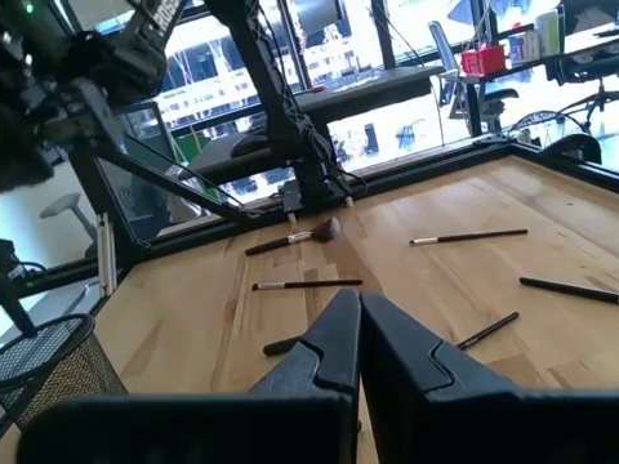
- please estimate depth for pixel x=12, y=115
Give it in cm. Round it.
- approximately 32 centimetres
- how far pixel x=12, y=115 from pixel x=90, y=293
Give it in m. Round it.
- approximately 0.46 metres
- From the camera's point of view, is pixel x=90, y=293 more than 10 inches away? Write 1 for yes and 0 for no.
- 1
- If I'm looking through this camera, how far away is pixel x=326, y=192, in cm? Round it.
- approximately 77 centimetres
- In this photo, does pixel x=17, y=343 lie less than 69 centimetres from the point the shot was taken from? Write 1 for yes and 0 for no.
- 1
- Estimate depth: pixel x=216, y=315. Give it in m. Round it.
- approximately 0.52 metres
